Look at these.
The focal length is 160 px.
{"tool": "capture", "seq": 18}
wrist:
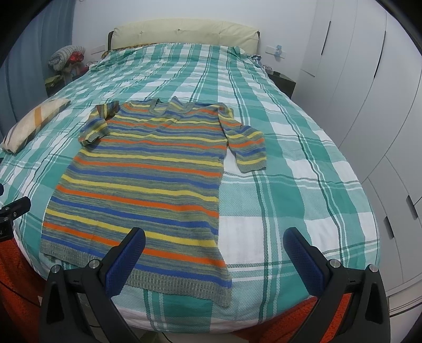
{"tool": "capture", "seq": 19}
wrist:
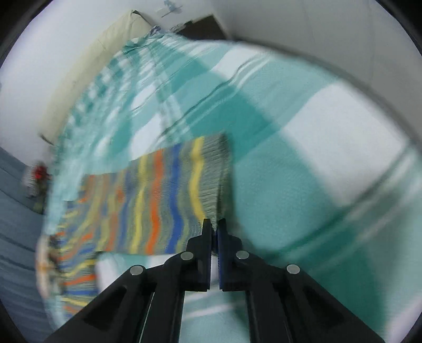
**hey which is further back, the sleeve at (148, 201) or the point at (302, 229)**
the sleeve at (148, 201)

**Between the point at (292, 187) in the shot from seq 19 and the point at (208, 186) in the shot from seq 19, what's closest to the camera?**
the point at (292, 187) in the shot from seq 19

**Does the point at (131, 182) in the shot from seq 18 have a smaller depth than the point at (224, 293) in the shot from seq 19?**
no

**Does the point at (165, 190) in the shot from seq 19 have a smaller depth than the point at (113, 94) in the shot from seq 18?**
yes

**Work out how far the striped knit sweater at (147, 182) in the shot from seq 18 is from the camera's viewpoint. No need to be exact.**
11 in

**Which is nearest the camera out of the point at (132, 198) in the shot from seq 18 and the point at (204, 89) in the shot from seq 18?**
the point at (132, 198) in the shot from seq 18

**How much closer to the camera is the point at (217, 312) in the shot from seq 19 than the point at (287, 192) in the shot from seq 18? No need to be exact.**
8 in

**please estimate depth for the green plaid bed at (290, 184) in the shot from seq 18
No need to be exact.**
12 in

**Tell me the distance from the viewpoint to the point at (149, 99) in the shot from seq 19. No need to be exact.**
12 in

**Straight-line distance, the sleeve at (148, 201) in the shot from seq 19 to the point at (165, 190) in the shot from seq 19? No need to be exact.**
1 in

